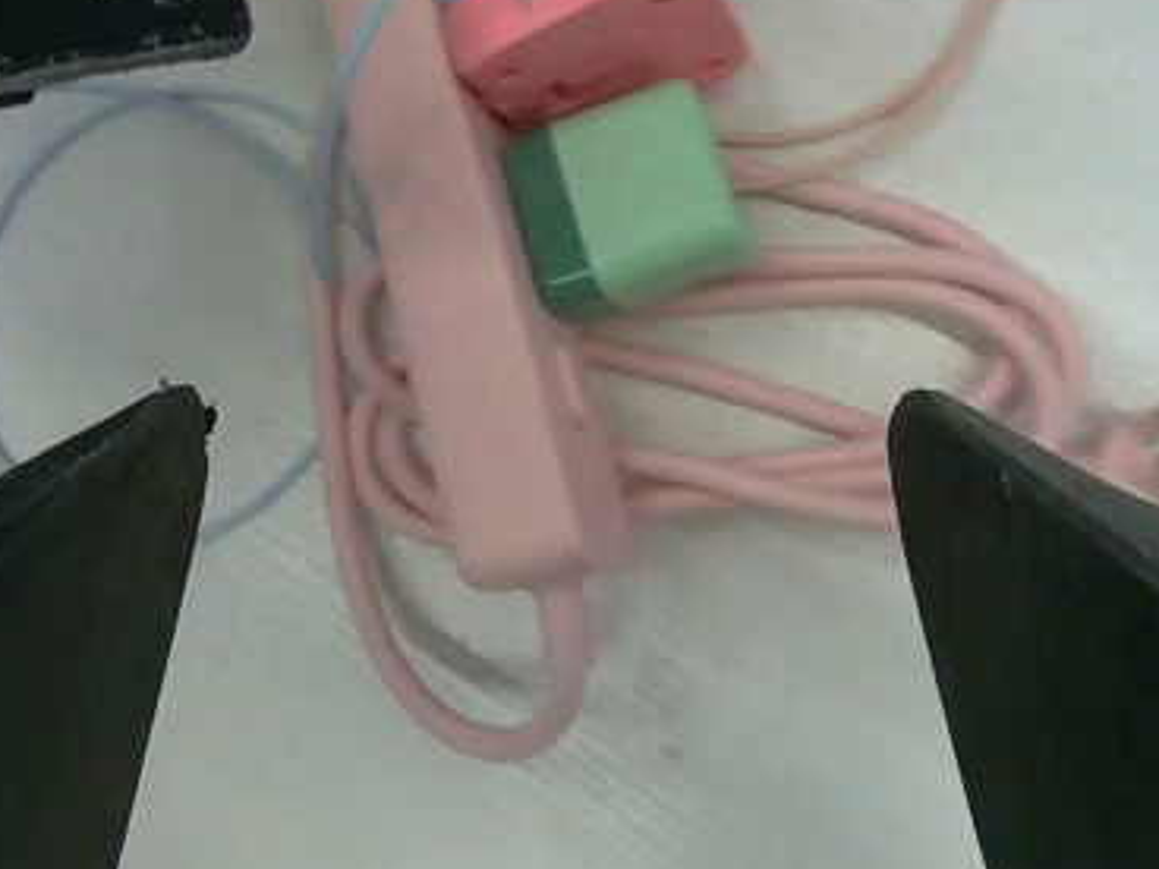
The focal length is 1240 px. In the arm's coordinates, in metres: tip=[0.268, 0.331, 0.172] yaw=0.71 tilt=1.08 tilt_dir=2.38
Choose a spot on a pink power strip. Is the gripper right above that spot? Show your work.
Pink power strip: pixel (527, 483)
Where the gripper would land: (662, 467)
Offset right in the image ≈ -0.022 m
Offset up in the image ≈ -0.005 m
Image right, in the arm's axes = (cos(yaw), sin(yaw)) = (cos(0.71), sin(0.71)) = (0.758, 0.652)
Image up, in the arm's axes = (-sin(yaw), cos(yaw)) = (-0.652, 0.758)
Move = offset right * image right + offset up * image up = -0.022 * (0.758, 0.652) + (-0.005) * (-0.652, 0.758) = (-0.013, -0.018) m
Goal = tip + move = (0.268, 0.331) + (-0.013, -0.018) = (0.255, 0.313) m
Length of the move = sqrt((-0.013)^2 + (-0.018)^2) = 0.022 m
Lined up (within 0.02 m)? 0.022 >= 0.02, so no
